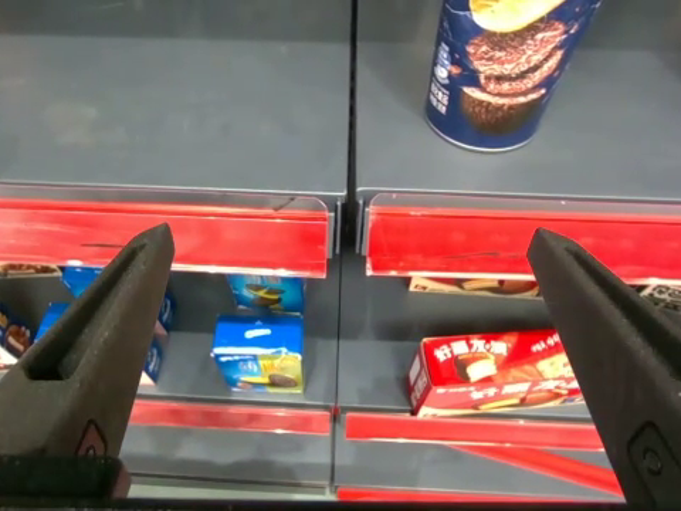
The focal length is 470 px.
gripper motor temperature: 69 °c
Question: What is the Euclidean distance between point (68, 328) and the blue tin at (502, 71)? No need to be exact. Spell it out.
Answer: nine inches

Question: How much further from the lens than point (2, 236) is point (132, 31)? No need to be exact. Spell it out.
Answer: three inches

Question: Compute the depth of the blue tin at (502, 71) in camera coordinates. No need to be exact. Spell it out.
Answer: nine inches

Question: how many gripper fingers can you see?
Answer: two fingers

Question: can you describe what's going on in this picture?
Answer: a gripper with two dark fingers is facing some grey store-style shelves with red strips along their front edges. the upper shelf is mostly bare apart from a round snack container with cookies pictured on it, and the shelf below holds a few small packaged snacks. there's plenty of empty space between the items.

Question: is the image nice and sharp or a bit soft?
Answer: it's a bit soft and low-res, but the scene is bright enough to make out.

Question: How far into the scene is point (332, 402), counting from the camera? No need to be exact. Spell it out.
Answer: twenty-three inches

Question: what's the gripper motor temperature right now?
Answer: the gripper motor is reading 69 °c.

